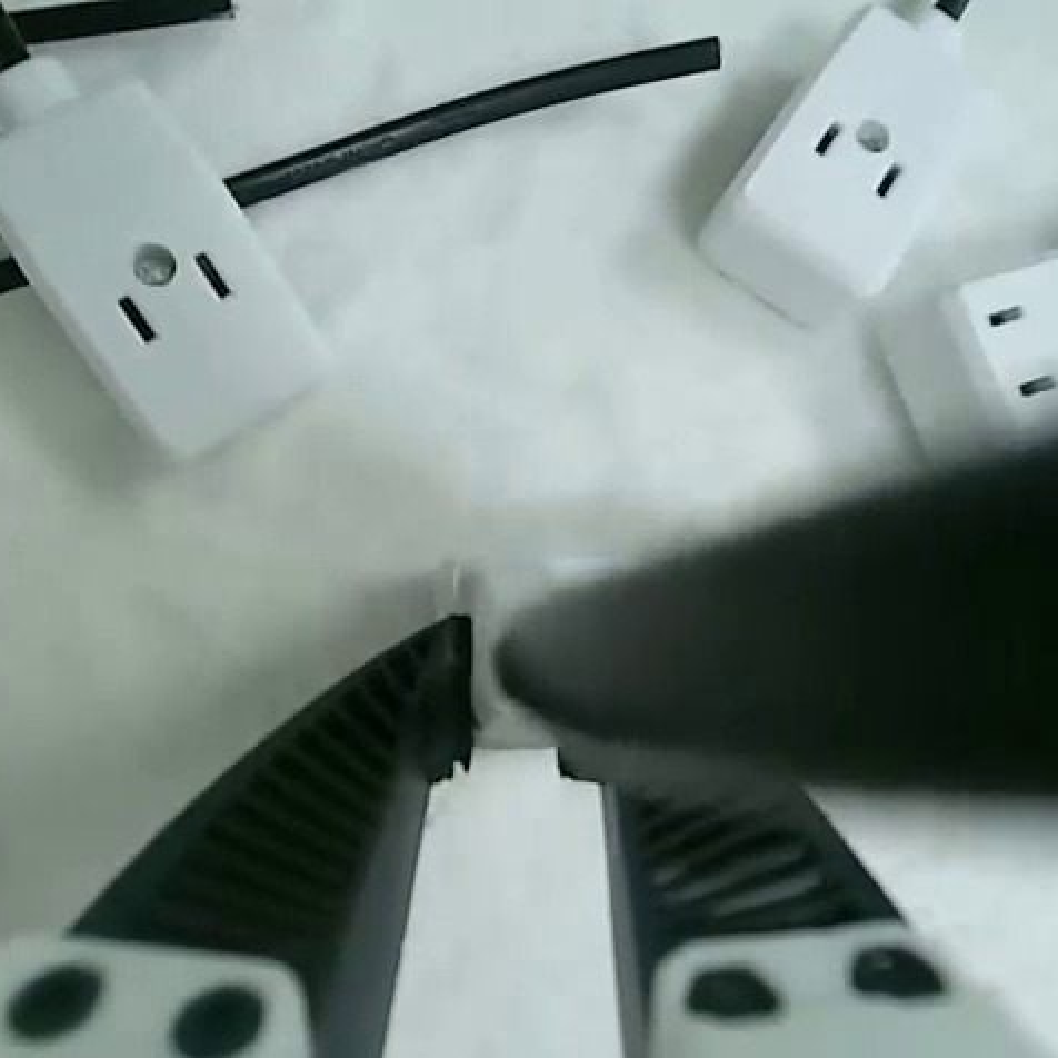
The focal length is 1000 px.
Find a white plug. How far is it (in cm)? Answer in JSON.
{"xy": [816, 223], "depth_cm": 16.1}
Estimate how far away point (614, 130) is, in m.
0.179
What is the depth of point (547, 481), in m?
0.165
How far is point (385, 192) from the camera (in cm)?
17.0
